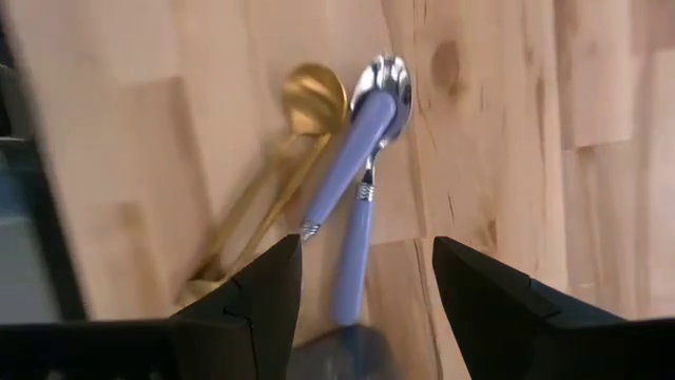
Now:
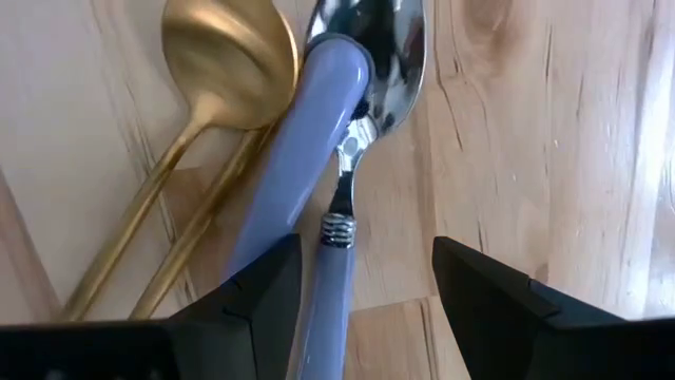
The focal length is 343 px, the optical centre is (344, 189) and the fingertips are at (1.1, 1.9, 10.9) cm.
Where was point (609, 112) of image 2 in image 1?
[523, 129]
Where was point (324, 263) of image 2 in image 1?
[357, 209]
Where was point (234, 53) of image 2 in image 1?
[317, 99]
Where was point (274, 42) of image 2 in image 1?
[336, 93]
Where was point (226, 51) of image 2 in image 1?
[313, 98]
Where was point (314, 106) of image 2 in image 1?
[365, 126]
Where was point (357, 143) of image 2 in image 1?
[379, 145]
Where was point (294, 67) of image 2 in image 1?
[344, 104]
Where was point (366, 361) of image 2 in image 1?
[381, 275]
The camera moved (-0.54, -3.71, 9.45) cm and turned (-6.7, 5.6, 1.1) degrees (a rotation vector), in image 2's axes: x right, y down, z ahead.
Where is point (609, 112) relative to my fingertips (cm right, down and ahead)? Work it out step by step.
In image 1: (523, 129)
Lens distortion: small
With the camera's turn undone = (523, 129) rotated by (6.7, -5.6, -1.1) degrees = (485, 87)
Shift in x = 485 - 609 = -124 px
Pixels from centre = 485 - 344 = 141 px
Depth = (focal length * move right - pixels from centre * move ahead) / shift = (343 * (-0.54) - 141 * 9.45) / (-124) = (-185.22 - 1332.45) / (-124) = -1517.67 / (-124) = 12.2 cm
Right of the camera = (x - centre x) * depth / focal length = (609 - 344) * 12.2 / 343 = 9.4 cm
Down from the camera = (y - centre y) * depth / focal length = (112 - 189) * 12.2 / 343 = -2.7 cm
Offset = (right, down, depth) - fingertips = (9.4, -2.7, 12.2) - (1.1, 1.9, 10.9) = (8.3, -4.6, 1.3) cm
Between the fingers? no
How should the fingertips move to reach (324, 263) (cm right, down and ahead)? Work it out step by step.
In image 1: (357, 209)
Lens distortion: small
With the camera's turn undone = (357, 209) rotated by (6.7, -5.6, -1.1) degrees = (323, 169)
Shift in y = 169 - 263 = -94 px
Pixels from centre = 169 - 189 = -20 px
Depth = (focal length * move down - pixels from centre * move ahead) / shift = (343 * (-3.71) - (-20) * 9.45) / (-94) = (-1272.53 - (-189)) / (-94) = -1083.53 / (-94) = 11.5 cm
Right of the camera = (x - centre x) * depth / focal length = (324 - 344) * 11.5 / 343 = -0.7 cm
Down from the camera = (y - centre y) * depth / focal length = (263 - 189) * 11.5 / 343 = 2.5 cm
Offset = (right, down, depth) - fingertips = (-0.7, 2.5, 11.5) - (1.1, 1.9, 10.9) = (-1.8, 0.6, 0.6) cm
Between the fingers? yes
